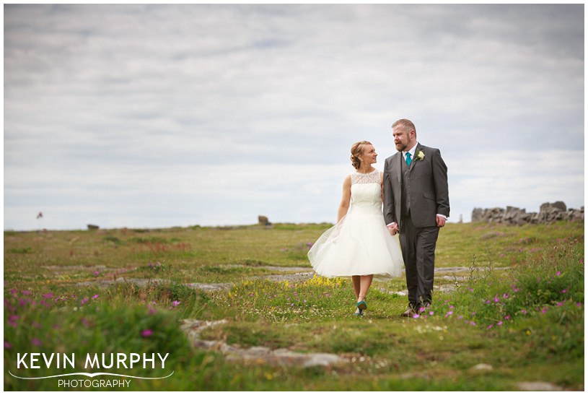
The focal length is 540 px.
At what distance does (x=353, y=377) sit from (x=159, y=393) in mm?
1864

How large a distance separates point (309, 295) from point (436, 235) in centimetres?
304

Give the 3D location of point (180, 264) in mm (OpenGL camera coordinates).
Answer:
(-4194, -2468, -19875)

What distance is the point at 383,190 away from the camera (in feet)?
32.0

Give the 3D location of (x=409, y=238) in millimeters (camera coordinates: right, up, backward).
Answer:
(1990, -709, -9312)

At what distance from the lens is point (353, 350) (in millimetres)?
6191

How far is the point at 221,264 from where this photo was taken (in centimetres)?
2005

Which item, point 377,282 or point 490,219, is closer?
point 377,282

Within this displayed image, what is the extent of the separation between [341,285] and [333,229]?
2.72m

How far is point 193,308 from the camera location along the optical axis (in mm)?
8312

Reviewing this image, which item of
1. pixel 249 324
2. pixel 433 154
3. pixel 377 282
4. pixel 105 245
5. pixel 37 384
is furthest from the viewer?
pixel 105 245

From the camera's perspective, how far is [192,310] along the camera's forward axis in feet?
28.1

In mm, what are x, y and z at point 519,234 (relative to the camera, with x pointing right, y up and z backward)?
(10104, -1646, -24172)

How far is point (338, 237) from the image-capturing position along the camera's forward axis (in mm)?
9820

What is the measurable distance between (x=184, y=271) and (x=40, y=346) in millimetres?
12313

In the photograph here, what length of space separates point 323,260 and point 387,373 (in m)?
4.42

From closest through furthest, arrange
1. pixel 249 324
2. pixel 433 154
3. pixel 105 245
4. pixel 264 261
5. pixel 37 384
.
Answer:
pixel 37 384 → pixel 249 324 → pixel 433 154 → pixel 264 261 → pixel 105 245

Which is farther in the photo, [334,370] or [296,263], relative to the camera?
[296,263]

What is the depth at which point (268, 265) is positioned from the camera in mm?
20281

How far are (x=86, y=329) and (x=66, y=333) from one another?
8.1 inches

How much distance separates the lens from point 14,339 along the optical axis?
17.7 ft

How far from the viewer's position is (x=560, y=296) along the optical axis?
286 inches

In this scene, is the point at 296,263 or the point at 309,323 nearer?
the point at 309,323
